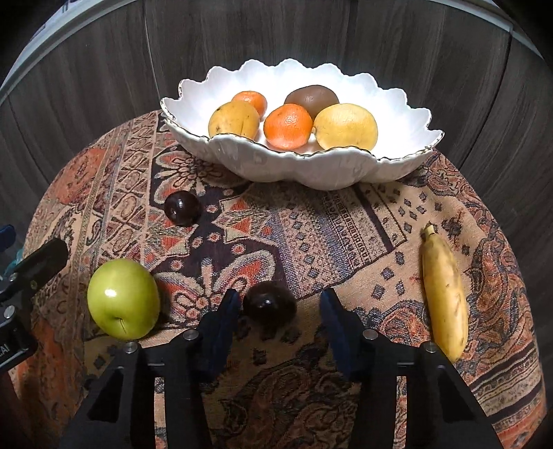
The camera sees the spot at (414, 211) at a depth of 167 mm.
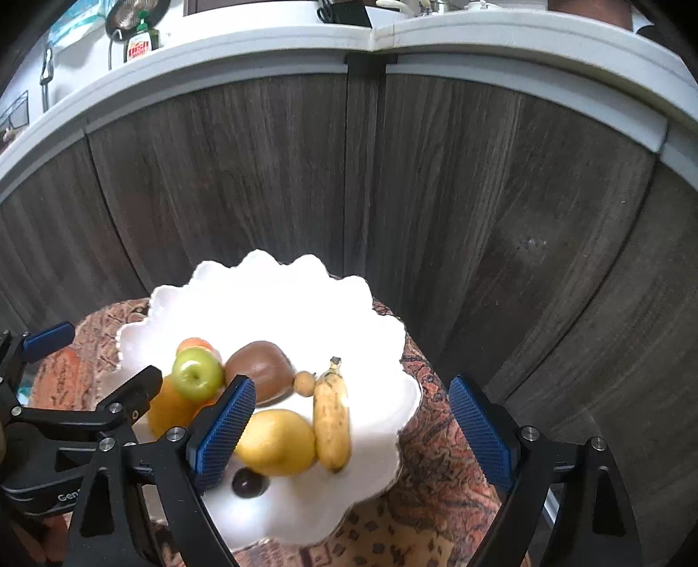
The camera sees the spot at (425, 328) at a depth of 391 mm.
